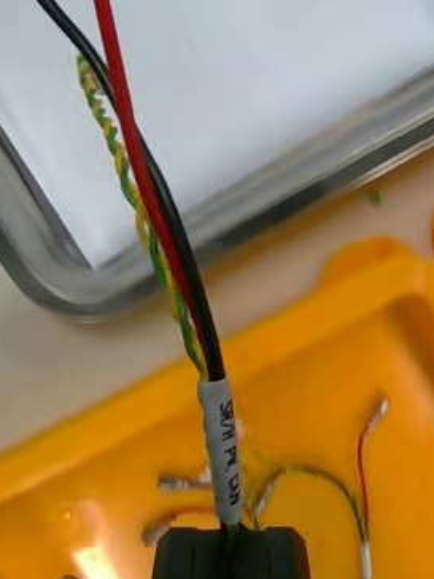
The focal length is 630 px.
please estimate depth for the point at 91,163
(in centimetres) 28.9 cm
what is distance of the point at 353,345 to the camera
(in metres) 0.309 m
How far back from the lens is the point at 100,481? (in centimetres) 33.9 cm
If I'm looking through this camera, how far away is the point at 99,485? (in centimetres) 34.0 cm
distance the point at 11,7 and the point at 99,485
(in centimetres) 24.0 cm
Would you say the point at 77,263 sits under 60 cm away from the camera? Yes
